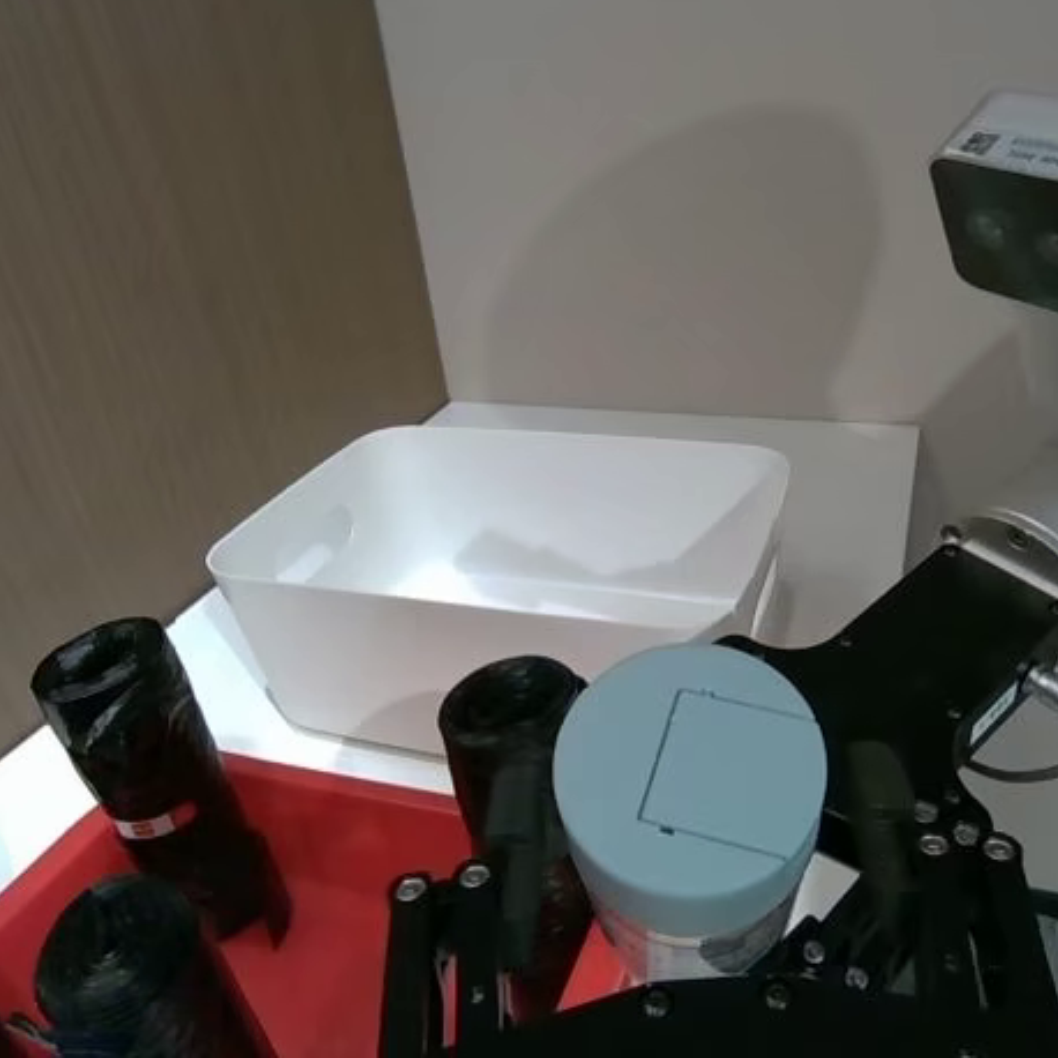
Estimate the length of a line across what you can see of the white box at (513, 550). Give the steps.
Actual size ≈ 32.1 cm
Edges: (254, 651), (771, 451)
Size in pixels = √((771 - 254)² + (651 - 451)²) = 554 px
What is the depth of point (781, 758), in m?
0.167
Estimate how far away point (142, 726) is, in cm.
33.2
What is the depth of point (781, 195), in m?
0.761
